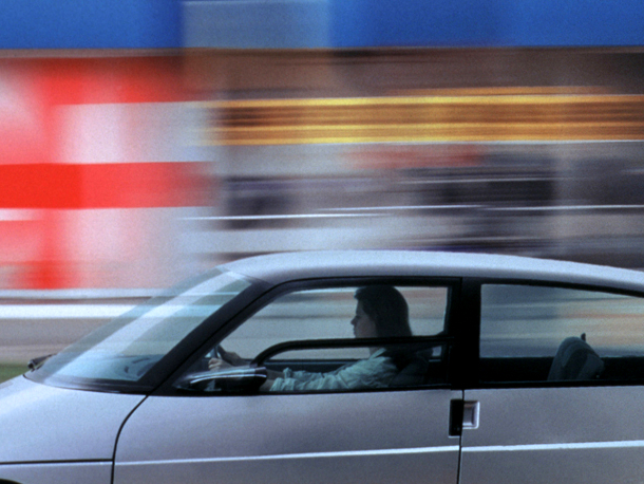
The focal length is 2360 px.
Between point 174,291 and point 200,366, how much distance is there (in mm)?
1251

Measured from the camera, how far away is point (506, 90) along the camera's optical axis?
78.3 ft

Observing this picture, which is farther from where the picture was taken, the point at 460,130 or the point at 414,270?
the point at 460,130

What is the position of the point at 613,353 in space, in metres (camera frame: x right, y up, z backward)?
(1.17, -0.45, -9.51)

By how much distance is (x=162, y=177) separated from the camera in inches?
971

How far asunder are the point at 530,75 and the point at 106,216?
4.67m

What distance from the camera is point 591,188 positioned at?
23779 mm

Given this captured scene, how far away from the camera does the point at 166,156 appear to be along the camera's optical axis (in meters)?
24.6

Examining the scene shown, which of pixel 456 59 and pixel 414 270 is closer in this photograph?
pixel 414 270

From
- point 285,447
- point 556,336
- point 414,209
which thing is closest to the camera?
point 285,447

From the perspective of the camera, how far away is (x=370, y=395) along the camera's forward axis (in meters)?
8.48

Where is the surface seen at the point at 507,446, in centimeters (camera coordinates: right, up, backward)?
(66, -73, -845)

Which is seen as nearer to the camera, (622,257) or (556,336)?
(556,336)

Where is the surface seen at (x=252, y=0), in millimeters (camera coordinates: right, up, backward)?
(-679, 2368, -23105)

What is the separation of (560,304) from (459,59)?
1359cm

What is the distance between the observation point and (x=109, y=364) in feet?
29.4

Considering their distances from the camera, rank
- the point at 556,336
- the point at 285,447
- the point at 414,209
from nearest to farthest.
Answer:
the point at 285,447 → the point at 556,336 → the point at 414,209

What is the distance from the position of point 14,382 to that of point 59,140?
15.6 meters

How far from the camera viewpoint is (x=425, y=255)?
931 centimetres

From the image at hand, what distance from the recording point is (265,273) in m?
9.06

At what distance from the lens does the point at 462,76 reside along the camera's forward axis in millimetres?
23799

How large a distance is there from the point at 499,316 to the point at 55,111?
54.1ft

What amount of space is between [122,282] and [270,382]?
1600 cm
